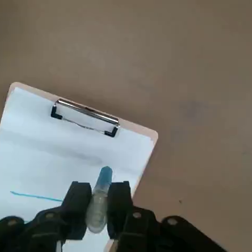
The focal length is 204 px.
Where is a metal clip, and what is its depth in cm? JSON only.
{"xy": [85, 116], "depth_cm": 28.8}
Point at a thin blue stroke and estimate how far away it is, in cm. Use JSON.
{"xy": [35, 196], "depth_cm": 30.9}
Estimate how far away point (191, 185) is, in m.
0.336
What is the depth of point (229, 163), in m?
0.334
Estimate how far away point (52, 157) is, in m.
0.298
